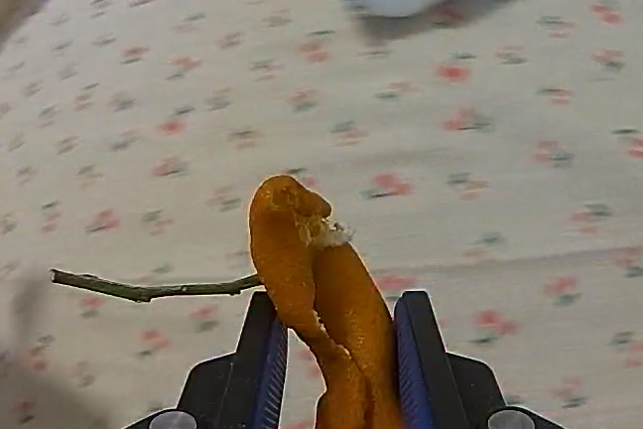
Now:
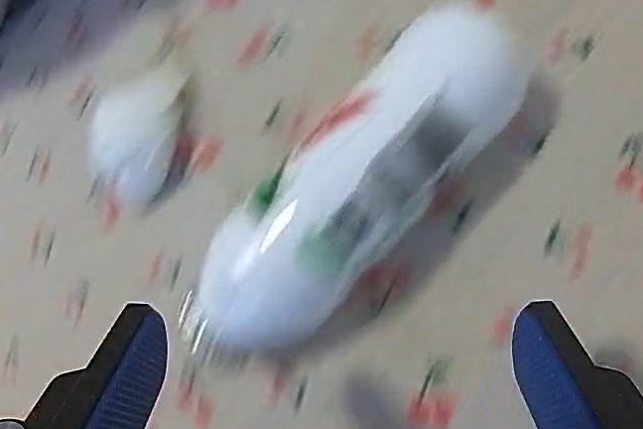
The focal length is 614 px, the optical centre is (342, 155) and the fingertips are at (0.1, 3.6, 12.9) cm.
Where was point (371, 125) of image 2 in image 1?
out of view
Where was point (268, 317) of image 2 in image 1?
out of view
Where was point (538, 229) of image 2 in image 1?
[541, 15]
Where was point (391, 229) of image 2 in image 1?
out of view
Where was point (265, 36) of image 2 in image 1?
out of view
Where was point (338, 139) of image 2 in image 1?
out of view
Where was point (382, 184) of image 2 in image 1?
out of view
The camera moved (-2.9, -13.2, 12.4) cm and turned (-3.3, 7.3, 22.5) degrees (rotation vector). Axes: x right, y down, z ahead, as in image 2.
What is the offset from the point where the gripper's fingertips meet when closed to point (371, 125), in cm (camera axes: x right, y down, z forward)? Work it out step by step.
Match in image 1: out of view, so can't triangulate
Depth ≈ 15.1 cm
Right of the camera = (x - centre x) * depth / focal length = (371 - 342) * 15.1 / 614 = 0.7 cm
Down from the camera = (y - centre y) * depth / focal length = (125 - 155) * 15.1 / 614 = -0.7 cm
From the fingertips = (right, down, depth) - fingertips = (0.7, -0.7, 15.1) - (0.1, 3.6, 12.9) = (0.6, -4.3, 2.2) cm
Between the fingers? no
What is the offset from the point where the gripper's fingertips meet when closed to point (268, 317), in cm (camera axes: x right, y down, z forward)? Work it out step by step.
Match in image 1: out of view, so can't triangulate
Depth ≈ 15.0 cm
Right of the camera ≈ -1.9 cm
Down from the camera ≈ 4.1 cm
From the fingertips = (right, down, depth) - fingertips = (-1.9, 4.1, 15.0) - (0.1, 3.6, 12.9) = (-2.0, 0.5, 2.1) cm
Between the fingers? no
